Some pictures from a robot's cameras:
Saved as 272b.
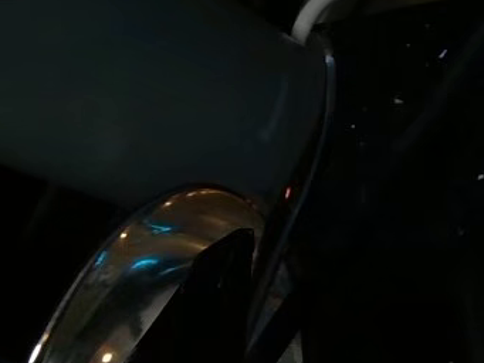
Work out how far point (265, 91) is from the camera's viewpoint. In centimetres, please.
About 24.8 cm.
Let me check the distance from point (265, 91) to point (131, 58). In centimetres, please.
About 6.1 cm.
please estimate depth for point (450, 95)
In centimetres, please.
About 13.5 cm.
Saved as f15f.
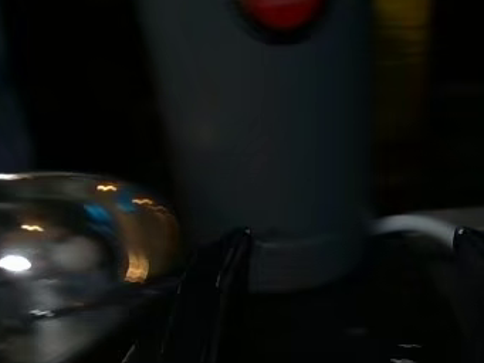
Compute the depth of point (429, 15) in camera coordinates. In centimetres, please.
About 40.0 cm.
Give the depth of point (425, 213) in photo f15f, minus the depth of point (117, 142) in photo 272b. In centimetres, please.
18.7 cm.
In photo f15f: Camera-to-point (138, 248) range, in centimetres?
About 24.9 cm.
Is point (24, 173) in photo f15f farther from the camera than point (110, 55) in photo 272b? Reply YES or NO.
YES.
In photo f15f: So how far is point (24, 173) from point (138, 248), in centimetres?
About 7.7 cm.
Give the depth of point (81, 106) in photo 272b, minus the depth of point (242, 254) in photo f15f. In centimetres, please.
11.5 cm.
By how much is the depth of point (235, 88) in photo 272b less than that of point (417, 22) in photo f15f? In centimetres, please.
16.0 cm.
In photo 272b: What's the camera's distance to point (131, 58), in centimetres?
About 21.6 cm.
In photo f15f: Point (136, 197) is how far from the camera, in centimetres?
About 27.0 cm.
